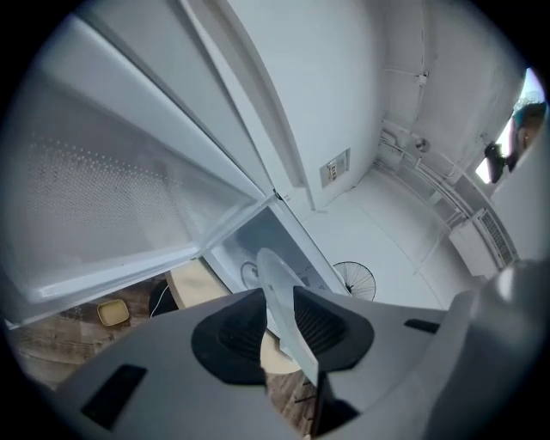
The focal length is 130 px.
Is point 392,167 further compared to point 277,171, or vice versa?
point 392,167

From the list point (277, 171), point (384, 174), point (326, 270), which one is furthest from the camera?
point (384, 174)

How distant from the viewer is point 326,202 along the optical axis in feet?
6.98

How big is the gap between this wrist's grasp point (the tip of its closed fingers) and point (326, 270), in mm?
207

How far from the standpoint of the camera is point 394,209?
168.9 cm

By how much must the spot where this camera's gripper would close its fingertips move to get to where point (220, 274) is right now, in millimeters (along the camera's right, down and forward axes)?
(-150, 79, 190)

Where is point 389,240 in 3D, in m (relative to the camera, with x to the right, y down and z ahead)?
(1.698, 0.267, 1.575)

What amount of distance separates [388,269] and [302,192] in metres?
1.66

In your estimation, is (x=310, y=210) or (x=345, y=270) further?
(x=310, y=210)

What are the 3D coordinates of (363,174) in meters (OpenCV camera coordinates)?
(1.627, -0.900, 2.099)

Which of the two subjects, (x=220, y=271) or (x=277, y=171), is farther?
(x=277, y=171)

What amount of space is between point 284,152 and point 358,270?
1.63m

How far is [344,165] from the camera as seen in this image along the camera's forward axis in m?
1.69

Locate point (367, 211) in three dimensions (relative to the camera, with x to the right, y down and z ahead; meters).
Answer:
(1.487, -0.175, 1.871)

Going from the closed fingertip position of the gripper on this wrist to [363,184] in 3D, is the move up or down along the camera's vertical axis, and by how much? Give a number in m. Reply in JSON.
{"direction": "up", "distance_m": 0.753}

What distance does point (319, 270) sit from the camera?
0.28m

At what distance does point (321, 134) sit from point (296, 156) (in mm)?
350

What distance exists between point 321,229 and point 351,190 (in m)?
0.92

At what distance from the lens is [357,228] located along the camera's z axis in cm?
184.3

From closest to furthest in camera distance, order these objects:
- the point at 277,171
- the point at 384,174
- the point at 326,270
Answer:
1. the point at 326,270
2. the point at 277,171
3. the point at 384,174

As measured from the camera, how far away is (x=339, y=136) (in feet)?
3.97

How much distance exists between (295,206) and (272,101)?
4.389 ft

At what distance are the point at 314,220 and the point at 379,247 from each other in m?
1.11

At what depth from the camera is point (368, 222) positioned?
1.81 metres

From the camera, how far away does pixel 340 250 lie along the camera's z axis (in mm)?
1820

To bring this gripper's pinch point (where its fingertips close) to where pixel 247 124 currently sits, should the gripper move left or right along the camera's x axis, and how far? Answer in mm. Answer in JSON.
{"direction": "left", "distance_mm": 245}

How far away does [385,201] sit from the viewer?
1794 millimetres
